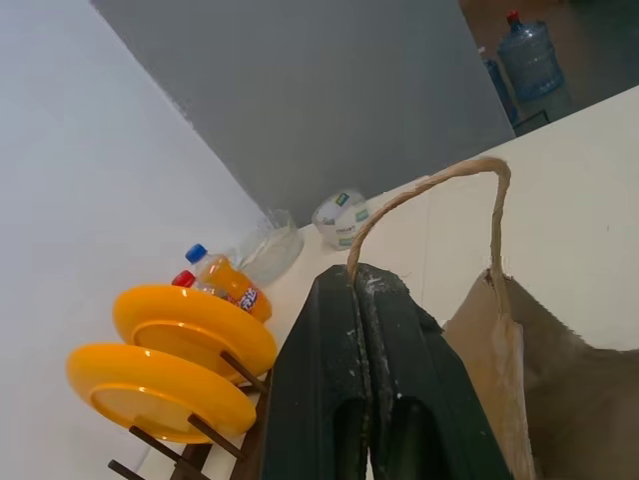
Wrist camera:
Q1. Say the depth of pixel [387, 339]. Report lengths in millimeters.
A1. 64 mm

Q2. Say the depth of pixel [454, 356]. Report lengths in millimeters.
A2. 66 mm

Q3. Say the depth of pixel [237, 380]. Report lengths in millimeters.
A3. 453 mm

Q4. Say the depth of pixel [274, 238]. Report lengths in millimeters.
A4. 701 mm

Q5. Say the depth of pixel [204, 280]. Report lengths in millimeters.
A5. 539 mm

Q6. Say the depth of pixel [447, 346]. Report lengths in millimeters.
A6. 68 mm

